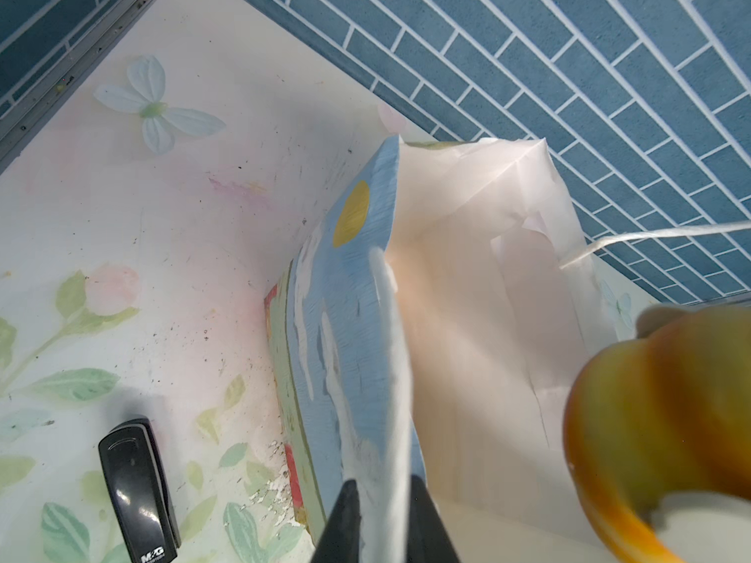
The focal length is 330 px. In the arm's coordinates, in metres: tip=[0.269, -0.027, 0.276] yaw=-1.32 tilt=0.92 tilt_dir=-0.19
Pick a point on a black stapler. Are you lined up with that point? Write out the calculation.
Black stapler: pixel (137, 490)
Going straight down, the gripper lands at: (377, 493)
Error right in the picture ≈ -0.070 m
Error up in the picture ≈ -0.023 m
Picture right, in the arm's axes = (cos(yaw), sin(yaw)) = (cos(-1.32), sin(-1.32)) = (0.248, -0.969)
Picture up, in the arm's axes = (-sin(yaw), cos(yaw)) = (0.969, 0.248)
Move = error right · picture right + error up · picture up = -0.070 · (0.248, -0.969) + (-0.023) · (0.969, 0.248) = (-0.040, 0.062) m
Target = tip + move = (0.269, -0.027) + (-0.040, 0.062) = (0.229, 0.035) m
Distance to move = √((-0.040)² + 0.062²) = 0.074 m
Lined up (within 0.02 m)? 0.074 ≥ 0.02, so no
